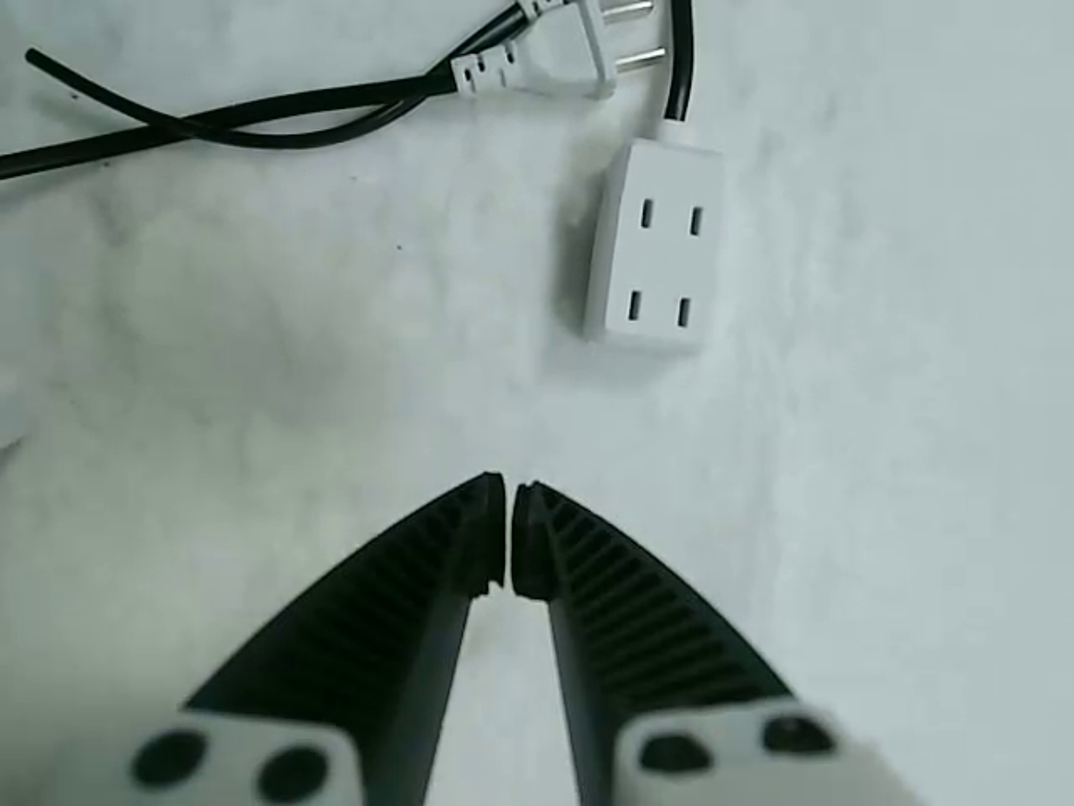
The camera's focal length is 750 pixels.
As seen in the frame, should the four-slot socket block at (651, 242) be carried up or down to reach the two-prong plug?
Answer: up
Considering the gripper fingers open to 0.5 inches, is the four-slot socket block at (651, 242) too wide to fit between them?
Answer: yes
